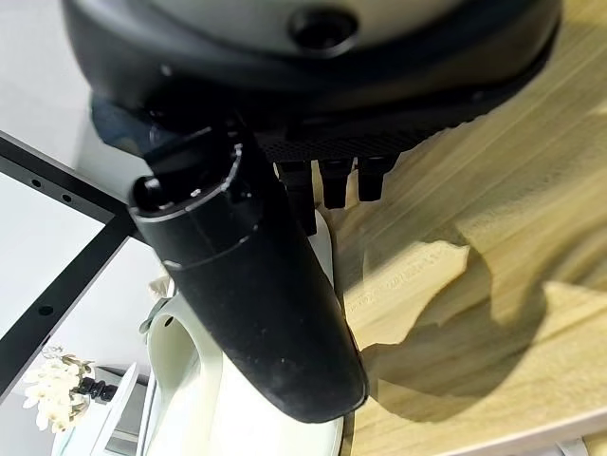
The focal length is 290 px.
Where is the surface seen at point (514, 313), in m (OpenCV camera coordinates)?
(0.068, 0.024, 0.092)

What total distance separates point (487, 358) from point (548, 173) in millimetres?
69

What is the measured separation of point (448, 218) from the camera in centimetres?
13.4

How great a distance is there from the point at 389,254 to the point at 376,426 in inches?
3.24

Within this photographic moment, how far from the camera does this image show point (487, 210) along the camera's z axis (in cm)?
11.7

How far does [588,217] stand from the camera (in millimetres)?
85

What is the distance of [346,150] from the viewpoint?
0.075 meters

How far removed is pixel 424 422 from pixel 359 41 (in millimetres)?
114

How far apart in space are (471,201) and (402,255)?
0.134 ft

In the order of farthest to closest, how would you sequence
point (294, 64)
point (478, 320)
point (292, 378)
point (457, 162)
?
point (457, 162), point (478, 320), point (292, 378), point (294, 64)

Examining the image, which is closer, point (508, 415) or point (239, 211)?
point (239, 211)

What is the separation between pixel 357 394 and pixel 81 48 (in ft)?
0.338

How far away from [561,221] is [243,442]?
0.564 ft

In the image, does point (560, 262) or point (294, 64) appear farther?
point (560, 262)

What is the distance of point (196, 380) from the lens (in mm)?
206

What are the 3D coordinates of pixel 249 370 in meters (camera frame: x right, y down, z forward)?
(-0.013, 0.032, 0.069)

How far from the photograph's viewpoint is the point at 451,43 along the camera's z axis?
41 mm

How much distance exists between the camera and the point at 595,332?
0.071 m

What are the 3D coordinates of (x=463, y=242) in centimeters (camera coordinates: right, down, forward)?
(6.8, 0.2, 12.1)

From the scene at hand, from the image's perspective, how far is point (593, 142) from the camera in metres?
0.094

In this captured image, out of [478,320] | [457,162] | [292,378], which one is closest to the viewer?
[292,378]

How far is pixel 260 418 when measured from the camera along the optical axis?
0.500ft

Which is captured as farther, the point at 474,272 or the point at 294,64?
the point at 474,272
